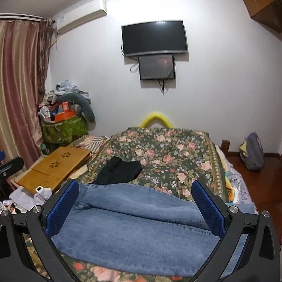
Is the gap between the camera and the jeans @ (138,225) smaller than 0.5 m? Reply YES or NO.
YES
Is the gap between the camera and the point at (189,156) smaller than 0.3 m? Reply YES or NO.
NO
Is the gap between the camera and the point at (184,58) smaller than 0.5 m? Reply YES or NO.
NO
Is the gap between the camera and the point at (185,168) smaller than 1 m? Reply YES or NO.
YES
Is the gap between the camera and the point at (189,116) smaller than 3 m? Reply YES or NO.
YES
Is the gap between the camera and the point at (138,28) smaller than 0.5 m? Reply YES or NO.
NO
